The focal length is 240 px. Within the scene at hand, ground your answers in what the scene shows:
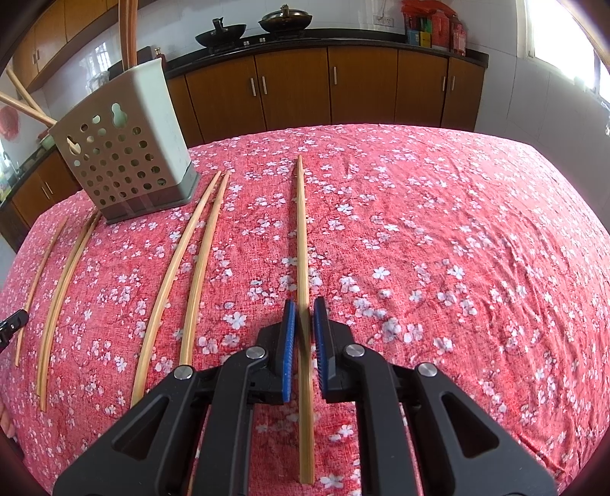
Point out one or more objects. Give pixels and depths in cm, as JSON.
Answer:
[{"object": "perforated holder", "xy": [126, 160], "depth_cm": 15.8}]

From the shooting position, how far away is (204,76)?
89.0 centimetres

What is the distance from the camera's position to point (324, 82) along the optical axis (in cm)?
103.4

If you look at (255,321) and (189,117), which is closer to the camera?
(255,321)

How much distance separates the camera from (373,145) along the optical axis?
0.833 feet

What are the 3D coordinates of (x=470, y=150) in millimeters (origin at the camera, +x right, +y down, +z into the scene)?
(239, -141, 255)

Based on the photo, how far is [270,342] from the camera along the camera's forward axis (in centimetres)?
8.4

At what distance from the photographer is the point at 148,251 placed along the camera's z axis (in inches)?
6.73

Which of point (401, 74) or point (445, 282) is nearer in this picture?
point (445, 282)

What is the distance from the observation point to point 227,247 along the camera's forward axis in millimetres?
166

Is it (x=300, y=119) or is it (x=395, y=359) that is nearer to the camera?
(x=395, y=359)

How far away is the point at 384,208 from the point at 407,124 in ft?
4.781

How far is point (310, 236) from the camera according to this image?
166 mm

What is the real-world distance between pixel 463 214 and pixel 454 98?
5.220 feet

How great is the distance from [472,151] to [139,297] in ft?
1.374

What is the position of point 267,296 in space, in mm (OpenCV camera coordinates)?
(-22, 29, 138)

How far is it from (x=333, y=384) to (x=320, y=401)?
0.048 m

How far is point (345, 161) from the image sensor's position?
0.758 feet
